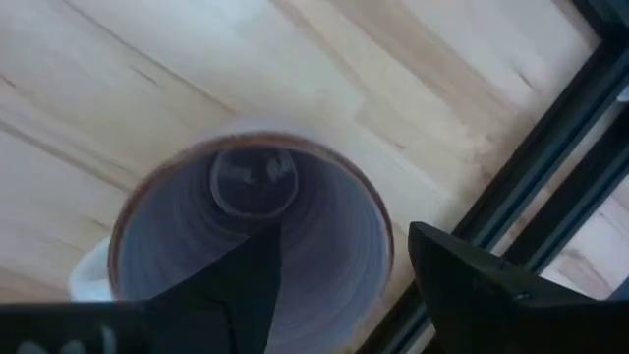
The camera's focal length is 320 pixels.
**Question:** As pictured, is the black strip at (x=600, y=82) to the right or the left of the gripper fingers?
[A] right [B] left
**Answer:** [A] right

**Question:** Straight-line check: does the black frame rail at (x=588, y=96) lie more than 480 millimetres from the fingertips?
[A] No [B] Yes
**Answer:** [A] No

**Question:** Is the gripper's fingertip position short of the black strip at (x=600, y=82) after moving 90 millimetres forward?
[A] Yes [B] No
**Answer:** [A] Yes

